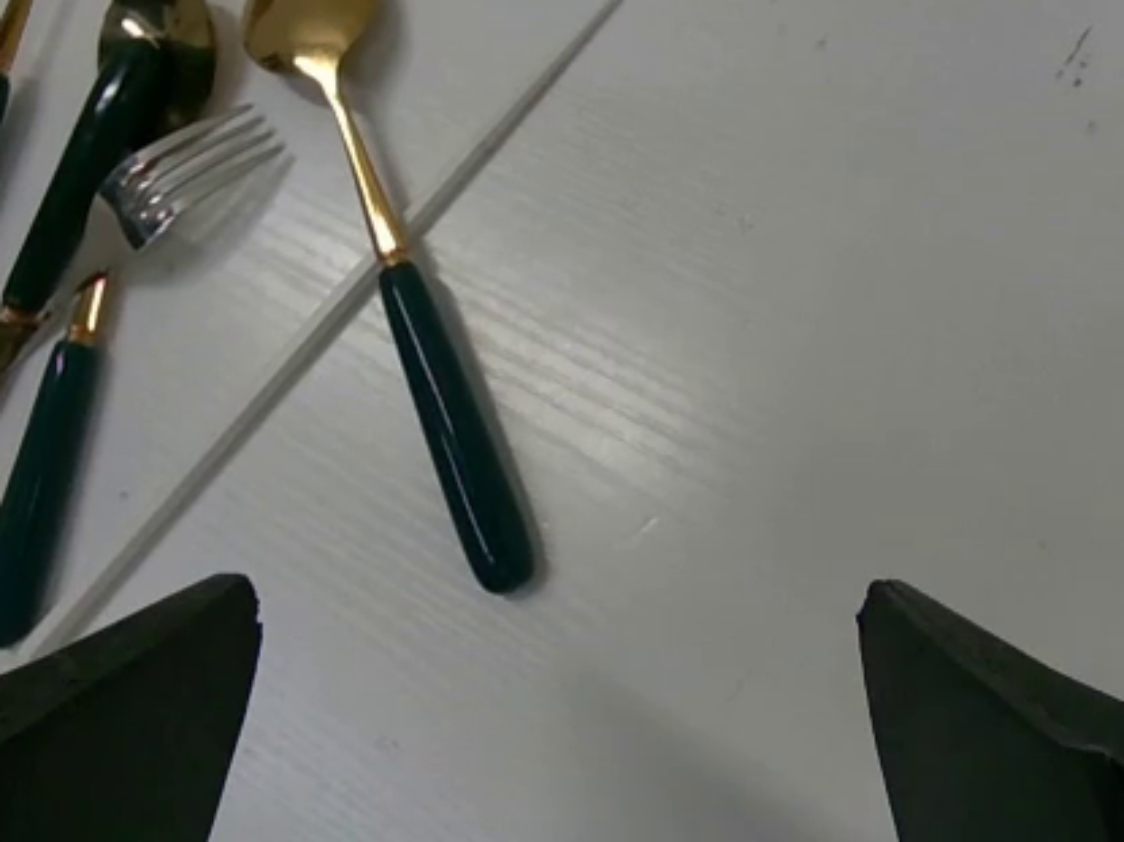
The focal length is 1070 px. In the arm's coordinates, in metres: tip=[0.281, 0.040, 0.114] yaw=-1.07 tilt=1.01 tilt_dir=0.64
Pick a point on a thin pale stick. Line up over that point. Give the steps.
Thin pale stick: pixel (315, 331)
Where the gripper would land: (665, 601)
Error right in the picture ≈ -0.090 m
Error up in the picture ≈ 0.069 m
Picture right, in the arm's axes = (cos(yaw), sin(yaw)) = (cos(-1.07), sin(-1.07)) = (0.480, -0.877)
Picture up, in the arm's axes = (-sin(yaw), cos(yaw)) = (0.877, 0.480)
Move = error right · picture right + error up · picture up = -0.090 · (0.480, -0.877) + 0.069 · (0.877, 0.480) = (0.017, 0.112) m
New position = tip + move = (0.281, 0.040) + (0.017, 0.112) = (0.298, 0.152) m
Length of the move = √(0.017² + 0.112²) = 0.113 m
Already lined up (within 0.02 m)? 0.113 ≥ 0.02, so no
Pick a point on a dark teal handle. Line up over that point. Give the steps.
Dark teal handle: pixel (459, 439)
Where the gripper would land: (665, 601)
Error right in the picture ≈ -0.047 m
Error up in the picture ≈ 0.037 m
Picture right, in the arm's axes = (cos(yaw), sin(yaw)) = (cos(-1.07), sin(-1.07)) = (0.480, -0.877)
Picture up, in the arm's axes = (-sin(yaw), cos(yaw)) = (0.877, 0.480)
Move = error right · picture right + error up · picture up = -0.047 · (0.480, -0.877) + 0.037 · (0.877, 0.480) = (0.010, 0.059) m
New position = tip + move = (0.281, 0.040) + (0.010, 0.059) = (0.291, 0.099) m
Length of the move = √(0.010² + 0.059²) = 0.060 m
Already lined up (within 0.02 m)? 0.060 ≥ 0.02, so no
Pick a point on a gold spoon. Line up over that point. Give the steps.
Gold spoon: pixel (315, 1)
Where the gripper would land: (665, 601)
Error right in the picture ≈ -0.090 m
Error up in the picture ≈ 0.155 m
Picture right, in the arm's axes = (cos(yaw), sin(yaw)) = (cos(-1.07), sin(-1.07)) = (0.480, -0.877)
Picture up, in the arm's axes = (-sin(yaw), cos(yaw)) = (0.877, 0.480)
Move = error right · picture right + error up · picture up = -0.090 · (0.480, -0.877) + 0.155 · (0.877, 0.480) = (0.093, 0.153) m
New position = tip + move = (0.281, 0.040) + (0.093, 0.153) = (0.374, 0.193) m
Length of the move = √(0.093² + 0.153²) = 0.179 m
Already lined up (within 0.02 m)? 0.179 ≥ 0.02, so no
